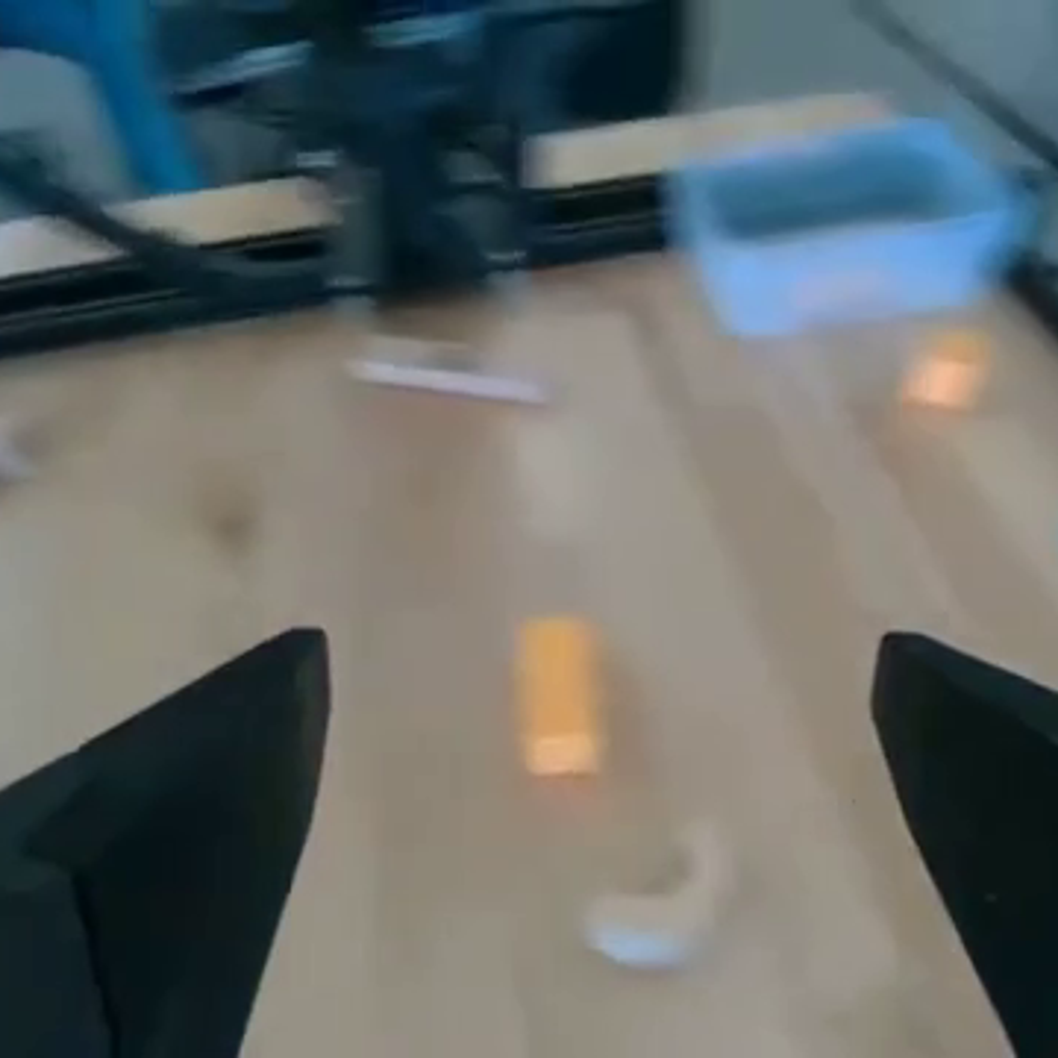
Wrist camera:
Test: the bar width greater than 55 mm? no
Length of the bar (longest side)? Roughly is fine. approx. 71 mm
